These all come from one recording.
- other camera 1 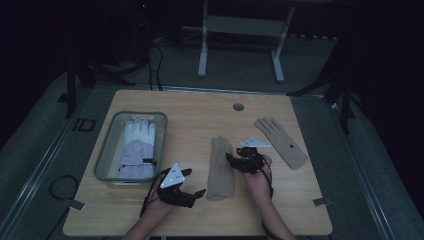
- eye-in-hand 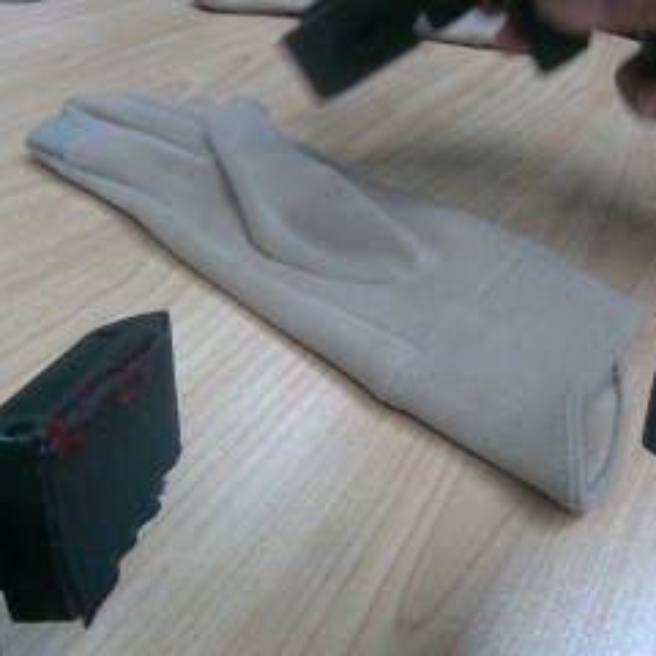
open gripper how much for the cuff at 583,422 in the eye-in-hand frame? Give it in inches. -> 2.1
